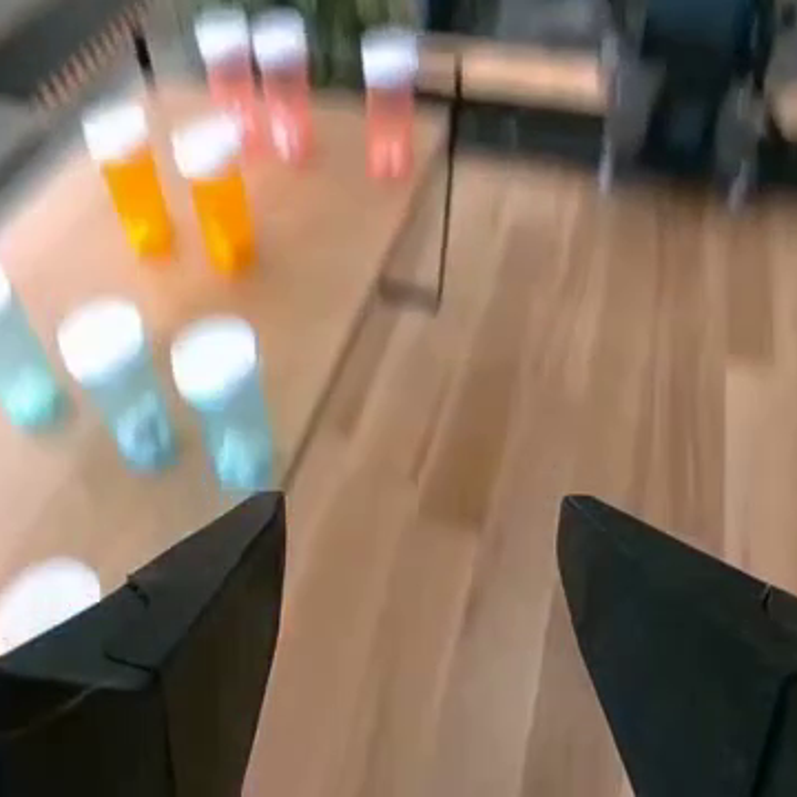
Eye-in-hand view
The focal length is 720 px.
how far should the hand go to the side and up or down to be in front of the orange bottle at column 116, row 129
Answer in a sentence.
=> To face the orange bottle at column 116, row 129 head-on, the hand should translate 120mm left and 62mm up.
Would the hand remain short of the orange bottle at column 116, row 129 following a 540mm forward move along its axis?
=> No.
